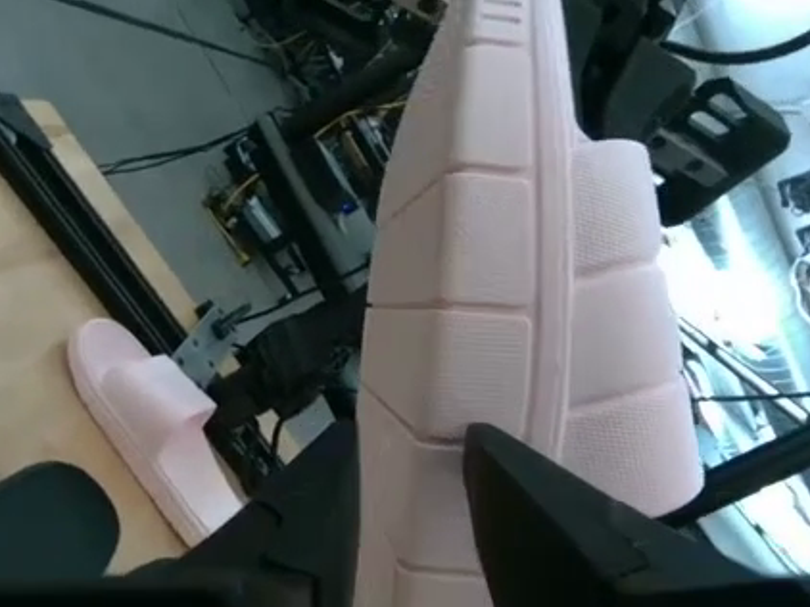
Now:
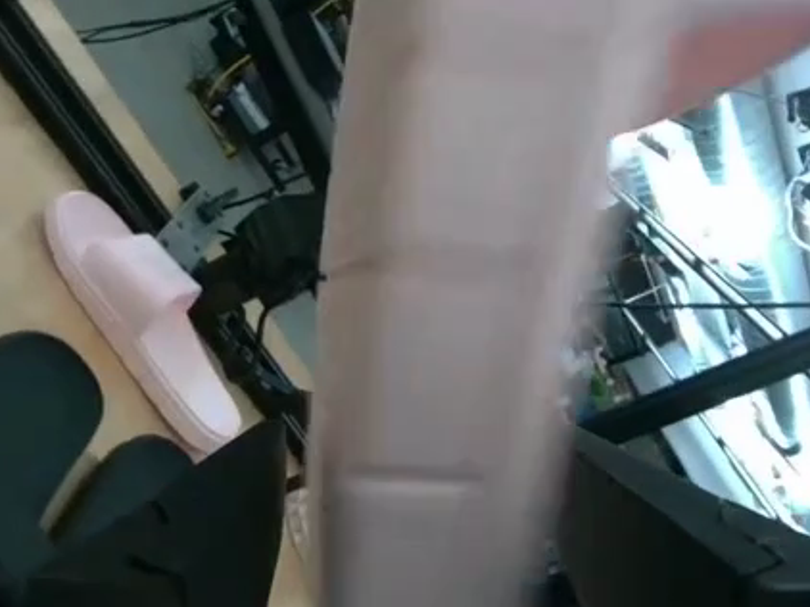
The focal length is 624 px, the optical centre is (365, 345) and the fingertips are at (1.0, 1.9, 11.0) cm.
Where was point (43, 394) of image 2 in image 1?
[62, 522]
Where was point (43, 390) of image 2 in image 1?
[62, 519]
